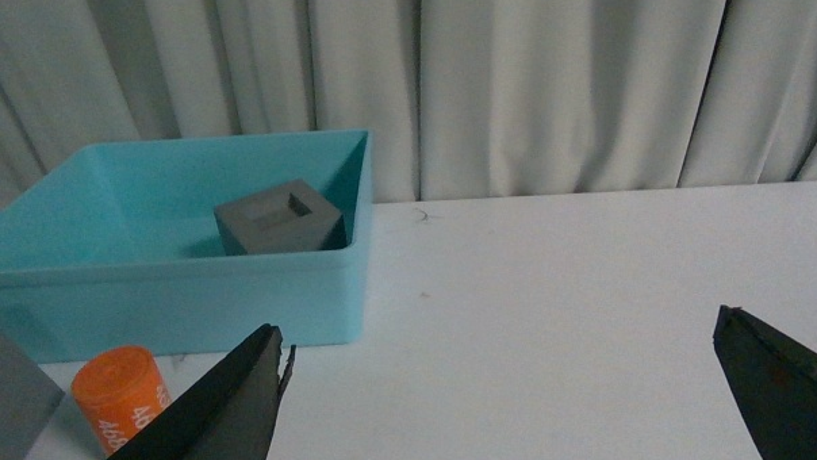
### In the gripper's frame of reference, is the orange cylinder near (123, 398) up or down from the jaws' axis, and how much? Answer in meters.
In the tool frame, the vertical correction needed to align with the orange cylinder near (123, 398) is 0.190m down.

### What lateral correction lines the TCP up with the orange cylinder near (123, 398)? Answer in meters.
0.195m to the left to line up with the orange cylinder near (123, 398).

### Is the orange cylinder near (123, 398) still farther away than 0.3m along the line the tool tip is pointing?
No

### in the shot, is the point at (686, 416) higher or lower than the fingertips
The point at (686, 416) is lower in the shot.

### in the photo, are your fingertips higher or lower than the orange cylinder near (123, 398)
The fingertips are higher in the photo.

